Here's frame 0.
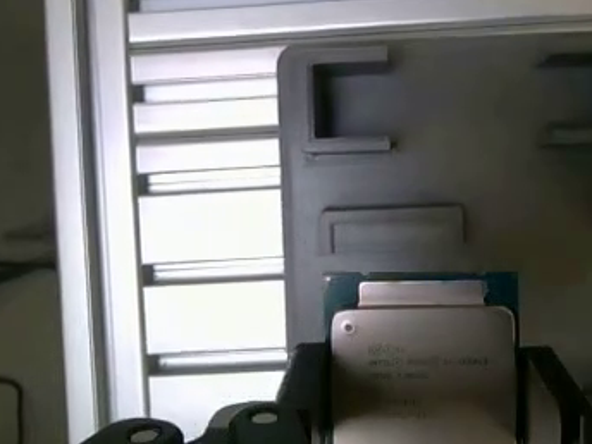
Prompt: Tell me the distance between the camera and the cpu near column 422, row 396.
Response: Looks like 13.9 centimetres.

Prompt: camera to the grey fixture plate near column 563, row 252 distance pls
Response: I'd say 27.0 centimetres.

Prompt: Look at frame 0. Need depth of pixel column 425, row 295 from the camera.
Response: Roughly 14.7 centimetres.

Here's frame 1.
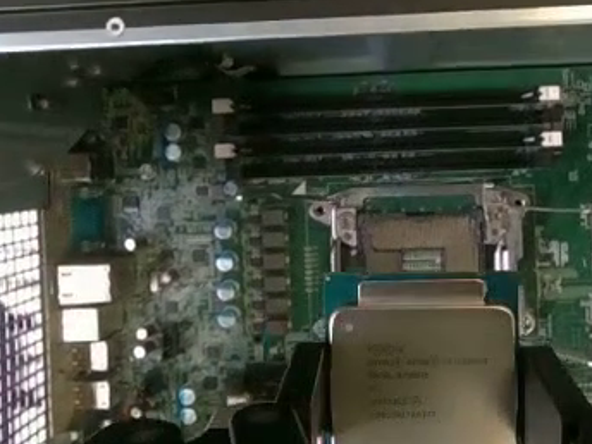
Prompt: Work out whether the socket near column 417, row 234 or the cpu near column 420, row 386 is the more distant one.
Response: I think the socket.

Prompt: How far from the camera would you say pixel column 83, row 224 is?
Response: 33.8 centimetres.

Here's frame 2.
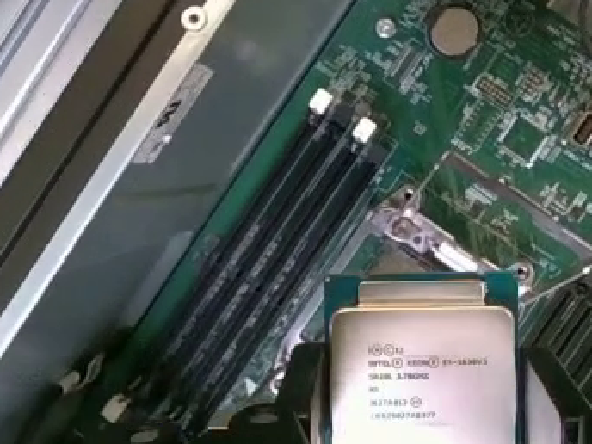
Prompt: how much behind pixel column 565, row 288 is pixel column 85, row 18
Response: Something like 5.0 centimetres.

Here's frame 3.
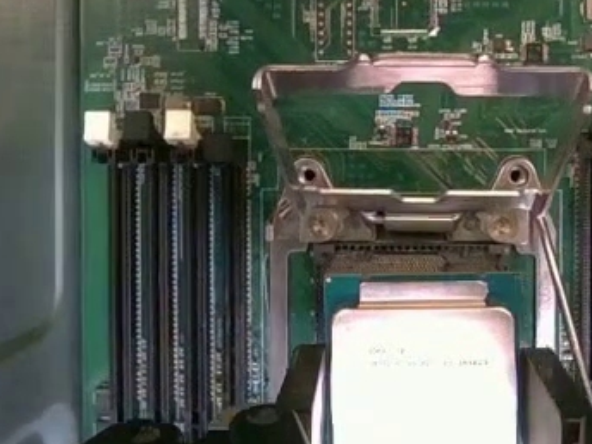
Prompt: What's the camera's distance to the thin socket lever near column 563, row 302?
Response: 17.2 centimetres, roughly.

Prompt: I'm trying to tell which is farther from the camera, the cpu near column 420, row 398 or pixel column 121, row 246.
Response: That's pixel column 121, row 246.

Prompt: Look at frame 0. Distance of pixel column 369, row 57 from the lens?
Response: 24.0 centimetres from the camera.

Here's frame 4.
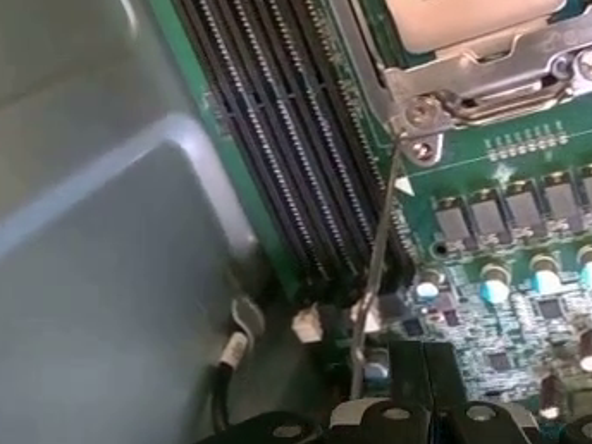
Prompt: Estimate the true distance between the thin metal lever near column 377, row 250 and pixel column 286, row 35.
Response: 6.8 centimetres

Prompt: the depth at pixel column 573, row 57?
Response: Pixel column 573, row 57 sits about 15.9 centimetres away.

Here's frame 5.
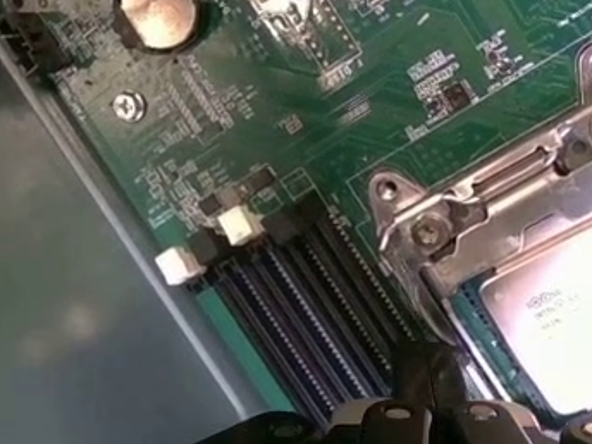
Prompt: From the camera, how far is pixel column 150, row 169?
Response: The depth is 18.3 centimetres.

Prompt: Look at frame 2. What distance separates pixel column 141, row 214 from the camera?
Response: That's 21.3 centimetres.

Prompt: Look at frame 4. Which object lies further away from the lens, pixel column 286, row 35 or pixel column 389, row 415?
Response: Pixel column 286, row 35.

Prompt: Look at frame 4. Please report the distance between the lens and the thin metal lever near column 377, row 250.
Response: Roughly 20.2 centimetres.

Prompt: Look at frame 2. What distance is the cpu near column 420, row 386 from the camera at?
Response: Roughly 13.8 centimetres.

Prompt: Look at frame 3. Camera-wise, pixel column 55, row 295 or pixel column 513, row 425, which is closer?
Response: Looks like pixel column 513, row 425.

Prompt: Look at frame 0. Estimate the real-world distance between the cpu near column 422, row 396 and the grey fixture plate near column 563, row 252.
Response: Best guess: 15.7 centimetres.

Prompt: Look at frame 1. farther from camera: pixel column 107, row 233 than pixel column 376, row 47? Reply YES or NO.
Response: YES

